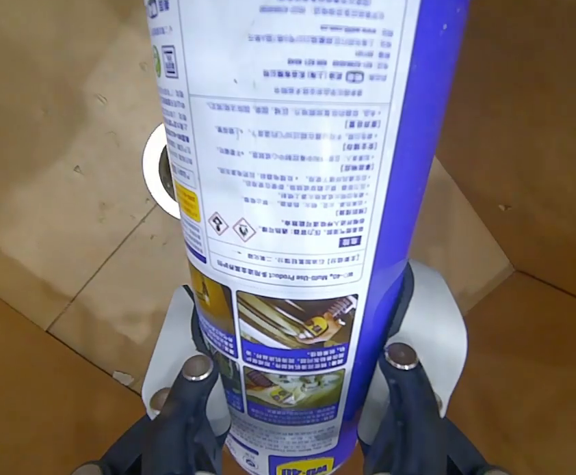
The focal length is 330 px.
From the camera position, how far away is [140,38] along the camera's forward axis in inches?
6.29

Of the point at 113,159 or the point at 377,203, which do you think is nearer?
the point at 377,203

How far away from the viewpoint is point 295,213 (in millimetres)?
61

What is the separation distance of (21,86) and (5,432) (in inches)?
6.33

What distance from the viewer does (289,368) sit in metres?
0.080

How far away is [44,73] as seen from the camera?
16.0cm

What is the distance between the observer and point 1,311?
0.598 ft

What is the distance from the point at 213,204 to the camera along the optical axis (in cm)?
6.6

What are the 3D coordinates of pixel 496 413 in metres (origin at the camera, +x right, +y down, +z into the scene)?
(0.095, 0.082, 0.138)

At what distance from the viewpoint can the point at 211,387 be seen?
8.1 cm

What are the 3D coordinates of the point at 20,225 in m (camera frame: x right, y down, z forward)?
(-0.141, -0.006, 0.176)

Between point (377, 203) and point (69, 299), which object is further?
point (69, 299)

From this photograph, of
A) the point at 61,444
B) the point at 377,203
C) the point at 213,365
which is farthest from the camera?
the point at 61,444

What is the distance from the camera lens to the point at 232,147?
0.058 m

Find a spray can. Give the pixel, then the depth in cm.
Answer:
[302, 111], 5.4 cm

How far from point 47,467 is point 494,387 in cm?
21.5

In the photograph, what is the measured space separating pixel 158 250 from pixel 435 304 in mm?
146

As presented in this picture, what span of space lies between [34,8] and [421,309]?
0.208 meters
